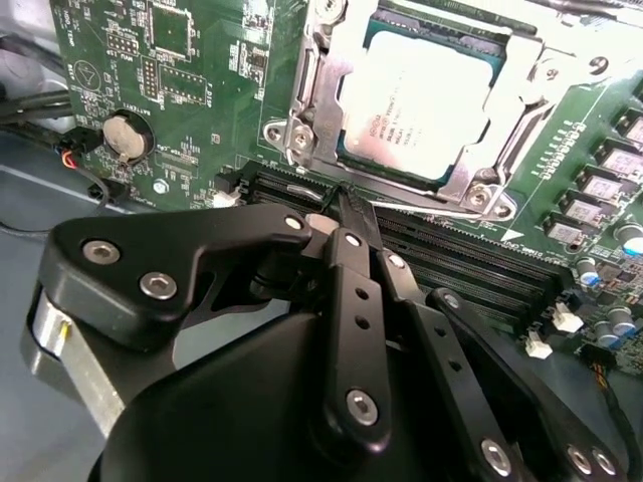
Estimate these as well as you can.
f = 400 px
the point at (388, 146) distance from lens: 14.3 cm.
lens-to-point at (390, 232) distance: 17.4 cm.
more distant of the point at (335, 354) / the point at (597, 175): The point at (597, 175).
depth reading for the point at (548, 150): 13.7 cm.
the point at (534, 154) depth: 13.9 cm.
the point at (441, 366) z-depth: 8.3 cm.
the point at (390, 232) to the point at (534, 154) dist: 6.3 cm.
